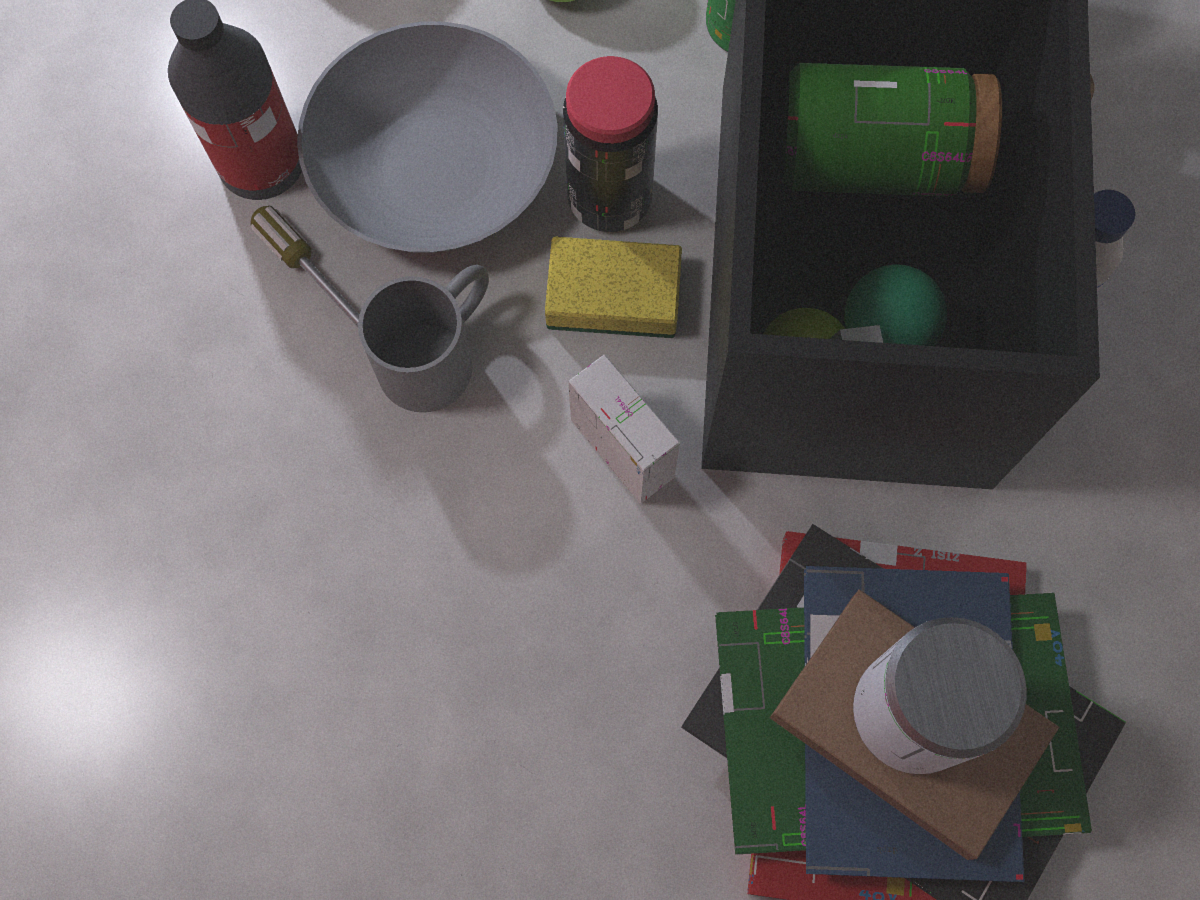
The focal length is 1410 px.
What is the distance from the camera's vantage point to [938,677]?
743 millimetres

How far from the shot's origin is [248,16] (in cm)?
108.5

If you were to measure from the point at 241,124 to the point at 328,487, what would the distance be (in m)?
0.250

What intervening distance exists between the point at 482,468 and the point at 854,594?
267 mm

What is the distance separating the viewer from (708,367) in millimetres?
975

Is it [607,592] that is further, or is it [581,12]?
[581,12]

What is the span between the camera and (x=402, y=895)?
89.2cm

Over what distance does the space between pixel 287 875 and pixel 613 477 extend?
33.4 centimetres

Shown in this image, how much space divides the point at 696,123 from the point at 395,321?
0.899 ft

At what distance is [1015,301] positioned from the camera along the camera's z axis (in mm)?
901

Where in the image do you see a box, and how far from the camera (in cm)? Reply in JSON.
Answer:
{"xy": [623, 428], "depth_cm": 89.9}

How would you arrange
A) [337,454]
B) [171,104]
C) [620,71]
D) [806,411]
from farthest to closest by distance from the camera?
[171,104], [337,454], [620,71], [806,411]

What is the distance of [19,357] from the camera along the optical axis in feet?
3.285

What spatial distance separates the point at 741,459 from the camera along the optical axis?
0.948m

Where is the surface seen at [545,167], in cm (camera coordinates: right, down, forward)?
(-3.8, -19.9, 99.4)

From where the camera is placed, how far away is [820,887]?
2.867 feet

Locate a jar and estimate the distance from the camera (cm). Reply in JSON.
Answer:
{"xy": [890, 129], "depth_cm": 84.3}

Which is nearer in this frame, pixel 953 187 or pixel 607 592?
pixel 953 187

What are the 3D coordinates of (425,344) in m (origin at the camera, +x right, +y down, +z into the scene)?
(-0.123, -0.074, 0.999)
